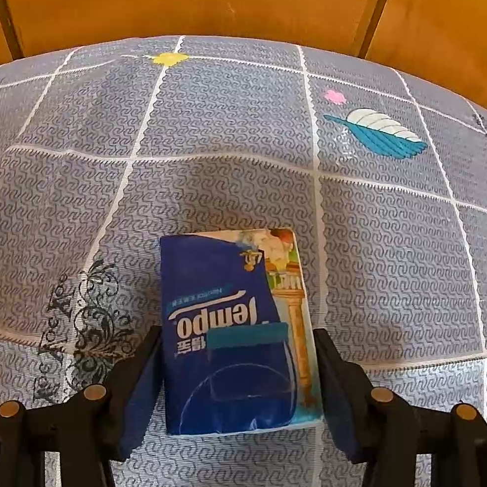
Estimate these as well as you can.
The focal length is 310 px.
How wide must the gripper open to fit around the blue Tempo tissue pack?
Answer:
roughly 5.1 centimetres
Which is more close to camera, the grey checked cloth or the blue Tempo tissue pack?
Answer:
the blue Tempo tissue pack
